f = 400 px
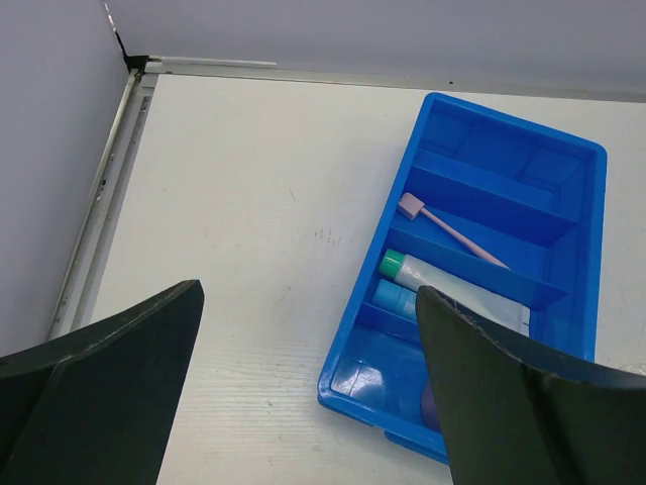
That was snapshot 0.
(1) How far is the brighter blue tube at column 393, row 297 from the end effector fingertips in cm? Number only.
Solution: 24
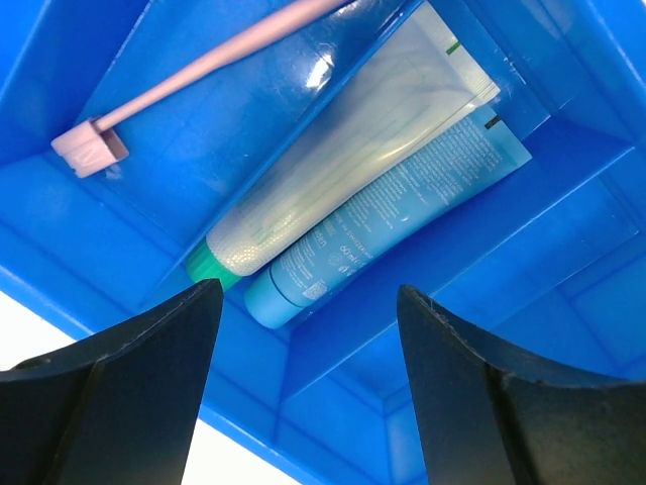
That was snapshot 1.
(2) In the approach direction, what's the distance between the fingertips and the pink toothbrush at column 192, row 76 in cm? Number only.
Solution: 8
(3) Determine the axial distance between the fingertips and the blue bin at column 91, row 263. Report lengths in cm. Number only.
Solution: 2
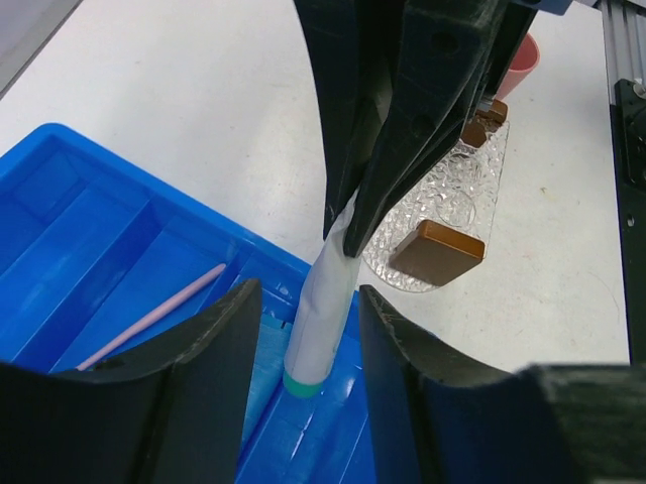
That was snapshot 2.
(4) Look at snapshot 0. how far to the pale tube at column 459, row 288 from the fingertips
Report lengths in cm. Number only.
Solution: 28
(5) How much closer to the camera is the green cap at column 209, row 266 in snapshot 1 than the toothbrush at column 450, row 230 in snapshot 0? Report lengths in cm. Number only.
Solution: 25
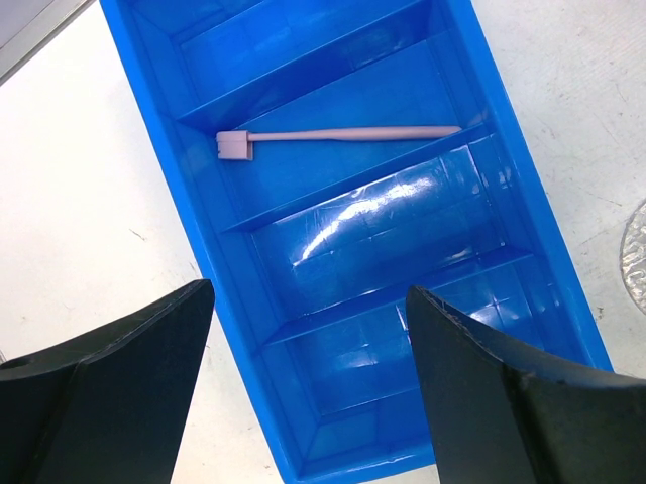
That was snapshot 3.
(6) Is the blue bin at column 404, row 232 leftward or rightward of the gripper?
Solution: right
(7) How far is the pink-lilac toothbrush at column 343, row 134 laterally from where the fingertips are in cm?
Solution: right 2
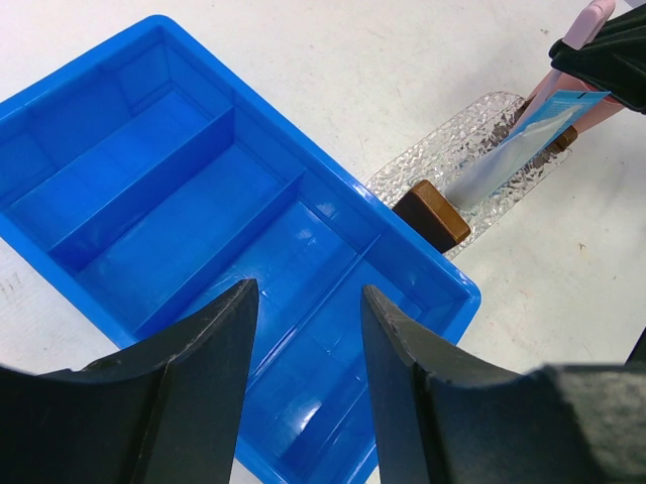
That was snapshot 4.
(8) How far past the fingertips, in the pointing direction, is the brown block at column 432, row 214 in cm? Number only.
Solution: 14
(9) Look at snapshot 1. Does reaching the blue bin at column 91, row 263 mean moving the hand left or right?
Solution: left
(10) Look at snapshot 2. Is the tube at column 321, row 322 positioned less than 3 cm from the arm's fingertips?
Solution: no
